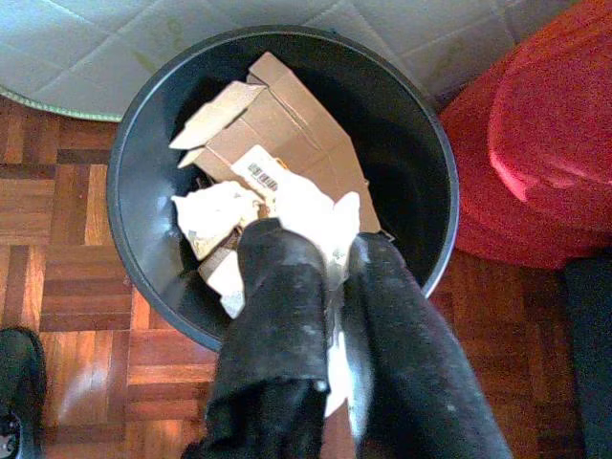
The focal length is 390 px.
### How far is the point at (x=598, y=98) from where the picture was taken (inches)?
Close to 10.2 in.

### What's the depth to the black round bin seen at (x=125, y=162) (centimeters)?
Somewhere near 31.9 cm.

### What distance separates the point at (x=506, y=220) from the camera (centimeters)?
It's roughly 45.5 cm from the lens.

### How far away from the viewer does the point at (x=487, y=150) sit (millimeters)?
The depth is 358 mm.

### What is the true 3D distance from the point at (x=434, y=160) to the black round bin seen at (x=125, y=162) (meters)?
That's roughly 0.267 m.

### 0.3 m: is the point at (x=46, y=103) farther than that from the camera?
Yep.

